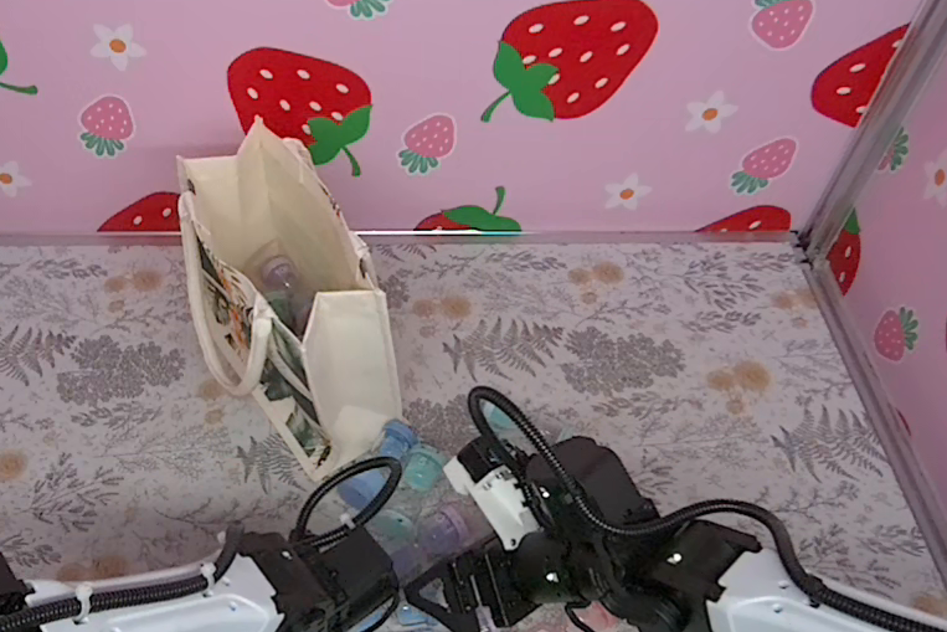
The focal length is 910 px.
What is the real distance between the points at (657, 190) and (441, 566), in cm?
71.3
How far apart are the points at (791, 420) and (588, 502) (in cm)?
54.5
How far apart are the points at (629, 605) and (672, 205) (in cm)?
76.1
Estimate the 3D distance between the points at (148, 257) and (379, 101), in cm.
37.4
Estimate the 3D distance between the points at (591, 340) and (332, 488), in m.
0.464
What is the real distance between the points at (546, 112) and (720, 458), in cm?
46.3
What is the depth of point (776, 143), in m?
1.165
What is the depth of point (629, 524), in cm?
64.1
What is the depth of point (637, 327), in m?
1.143
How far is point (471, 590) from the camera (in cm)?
73.4
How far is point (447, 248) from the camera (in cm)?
123.8
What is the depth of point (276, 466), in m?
1.019
